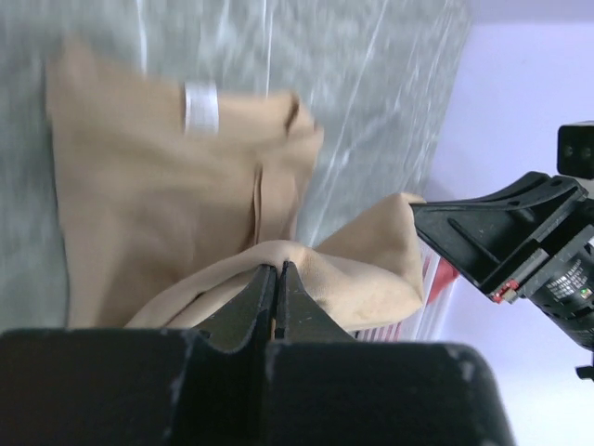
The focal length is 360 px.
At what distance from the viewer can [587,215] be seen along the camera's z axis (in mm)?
248

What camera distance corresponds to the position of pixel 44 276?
0.20 metres

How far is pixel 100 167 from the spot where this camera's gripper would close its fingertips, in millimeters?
126

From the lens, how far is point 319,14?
1.033 ft

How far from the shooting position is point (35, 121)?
173 mm

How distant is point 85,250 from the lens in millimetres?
207

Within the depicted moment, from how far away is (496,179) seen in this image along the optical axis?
27.31 inches

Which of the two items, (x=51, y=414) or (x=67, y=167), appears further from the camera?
(x=67, y=167)

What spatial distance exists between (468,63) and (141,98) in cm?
69.1

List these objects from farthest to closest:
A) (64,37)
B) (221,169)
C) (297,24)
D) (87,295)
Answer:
(297,24) > (221,169) > (87,295) > (64,37)

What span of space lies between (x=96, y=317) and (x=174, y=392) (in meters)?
0.22

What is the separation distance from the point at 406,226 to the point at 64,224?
198mm

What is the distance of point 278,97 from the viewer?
305 millimetres

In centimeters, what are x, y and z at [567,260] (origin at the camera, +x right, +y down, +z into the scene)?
(19.6, 2.5, 25.9)

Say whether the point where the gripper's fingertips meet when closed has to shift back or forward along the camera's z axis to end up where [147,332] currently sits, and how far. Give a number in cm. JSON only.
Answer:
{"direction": "back", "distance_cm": 11.5}

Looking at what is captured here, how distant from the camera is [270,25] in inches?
10.79

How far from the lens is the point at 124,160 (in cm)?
21.1

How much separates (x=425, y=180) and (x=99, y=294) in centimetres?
65.0

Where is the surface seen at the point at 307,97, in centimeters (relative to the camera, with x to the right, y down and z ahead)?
(1.1, -11.9, 33.8)

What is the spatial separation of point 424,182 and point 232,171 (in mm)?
551

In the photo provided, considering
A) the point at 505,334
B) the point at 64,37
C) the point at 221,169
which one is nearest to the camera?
the point at 64,37

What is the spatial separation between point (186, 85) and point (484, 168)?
643 millimetres

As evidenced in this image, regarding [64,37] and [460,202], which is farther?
[460,202]

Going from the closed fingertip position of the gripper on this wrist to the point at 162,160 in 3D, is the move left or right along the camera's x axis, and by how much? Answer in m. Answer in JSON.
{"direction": "left", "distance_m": 0.078}

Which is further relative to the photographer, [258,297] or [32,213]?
[32,213]

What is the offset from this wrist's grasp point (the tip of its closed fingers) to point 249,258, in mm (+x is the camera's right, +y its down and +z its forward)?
(-14, -3, 9)

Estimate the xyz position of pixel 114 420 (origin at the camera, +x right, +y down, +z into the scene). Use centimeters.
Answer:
(-1.5, 1.6, 2.9)
